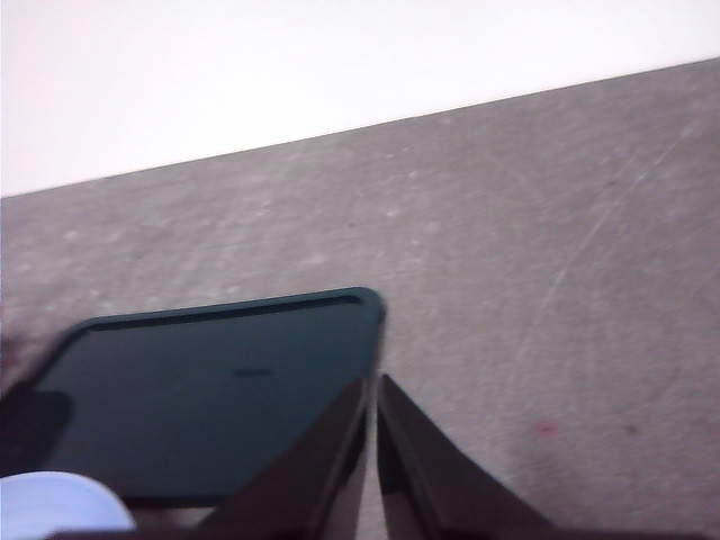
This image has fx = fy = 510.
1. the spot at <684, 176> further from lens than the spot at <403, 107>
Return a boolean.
false
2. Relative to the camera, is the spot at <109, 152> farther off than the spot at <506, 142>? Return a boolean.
true
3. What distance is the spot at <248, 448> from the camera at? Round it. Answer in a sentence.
Looking through the camera, the spot at <248, 448> is about 27 centimeters away.
